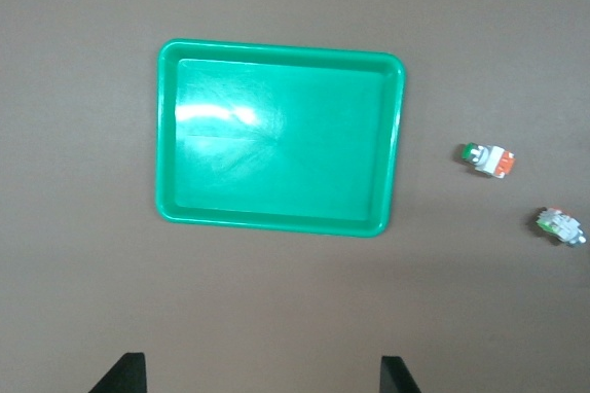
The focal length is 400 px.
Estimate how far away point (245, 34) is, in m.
0.55
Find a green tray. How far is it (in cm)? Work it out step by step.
Pixel: (278, 136)
Edges: (157, 130), (396, 146)
Size in pixels = √((396 - 157)² + (146 - 130)²) = 240 px
Real size ≈ 33.6 cm
Distance = focal length · real size / size in pixels = 400 · 33.6 / 240 = 56.0 cm
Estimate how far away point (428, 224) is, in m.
0.60
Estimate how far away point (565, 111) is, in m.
0.56
